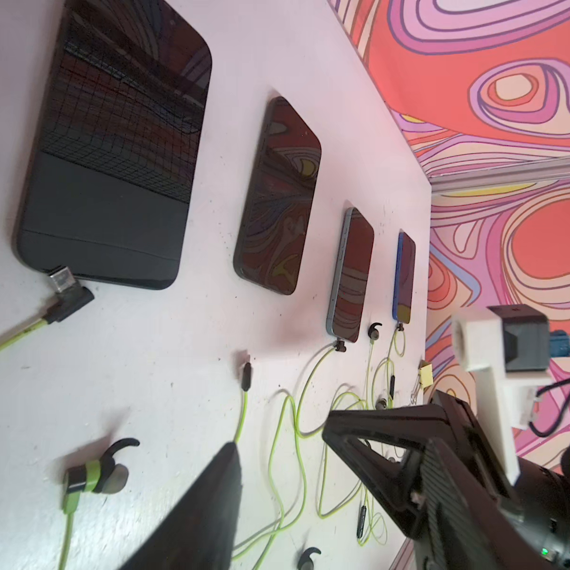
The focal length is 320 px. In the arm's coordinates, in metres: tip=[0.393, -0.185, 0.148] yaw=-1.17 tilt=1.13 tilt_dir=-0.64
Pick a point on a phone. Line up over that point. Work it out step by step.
Phone: at (356, 242)
Spot straight below the gripper: (99, 390)
Offset right in the image: about 0.277 m
Offset up in the image: about 0.095 m
Image right, in the arm's axes = (cos(yaw), sin(yaw)) = (cos(-1.17), sin(-1.17)) = (0.390, -0.921)
Image up, in the arm's axes = (-sin(yaw), cos(yaw)) = (0.921, 0.390)
Move = offset right * image right + offset up * image up = 0.277 * (0.390, -0.921) + 0.095 * (0.921, 0.390) = (0.196, -0.218) m
Goal = tip + move = (0.393, -0.185) + (0.196, -0.218) = (0.589, -0.403) m
Distance to move = sqrt(0.196^2 + (-0.218)^2) = 0.293 m
Already lined up (within 0.02 m)? 0.293 >= 0.02, so no
